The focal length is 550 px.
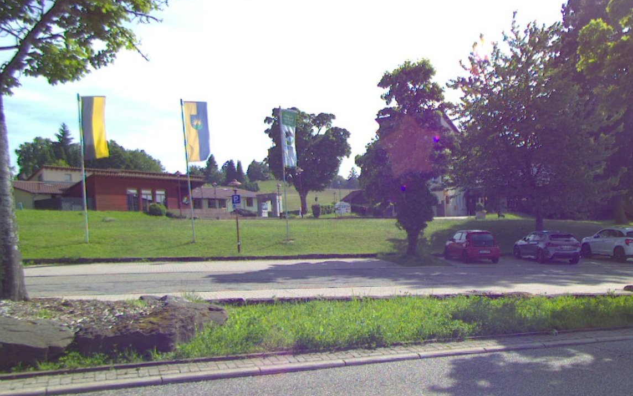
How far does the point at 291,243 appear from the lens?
29.2 m

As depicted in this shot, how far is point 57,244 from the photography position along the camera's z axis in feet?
87.1

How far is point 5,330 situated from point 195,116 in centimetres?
2409

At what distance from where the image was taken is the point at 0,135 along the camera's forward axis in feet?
23.8

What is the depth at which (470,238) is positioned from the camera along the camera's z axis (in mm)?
23872

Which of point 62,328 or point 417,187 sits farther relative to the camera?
point 417,187

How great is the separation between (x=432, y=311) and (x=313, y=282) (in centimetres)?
778

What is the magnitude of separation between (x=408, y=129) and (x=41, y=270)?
16.5 m

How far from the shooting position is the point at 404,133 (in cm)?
2671

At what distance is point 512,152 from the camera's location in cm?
3180

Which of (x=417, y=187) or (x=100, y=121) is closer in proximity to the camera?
(x=417, y=187)

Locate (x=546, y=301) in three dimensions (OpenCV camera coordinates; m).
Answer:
(4.24, 1.83, 9.62)

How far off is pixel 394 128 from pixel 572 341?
19.3 meters

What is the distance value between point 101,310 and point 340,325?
2978 millimetres

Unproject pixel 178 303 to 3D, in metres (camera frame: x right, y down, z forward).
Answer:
(-1.71, 1.28, 6.95)

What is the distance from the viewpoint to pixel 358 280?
53.4 ft

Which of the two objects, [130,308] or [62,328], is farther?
[130,308]

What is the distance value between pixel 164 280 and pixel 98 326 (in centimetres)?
1054

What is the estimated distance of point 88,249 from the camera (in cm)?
2631

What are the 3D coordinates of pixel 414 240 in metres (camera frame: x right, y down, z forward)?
(5.56, 2.32, 30.21)

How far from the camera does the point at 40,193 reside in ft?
220

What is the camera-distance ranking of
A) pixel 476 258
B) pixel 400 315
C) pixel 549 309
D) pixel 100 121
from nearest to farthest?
pixel 400 315 → pixel 549 309 → pixel 476 258 → pixel 100 121

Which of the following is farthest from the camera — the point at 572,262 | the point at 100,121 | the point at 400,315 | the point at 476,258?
the point at 100,121
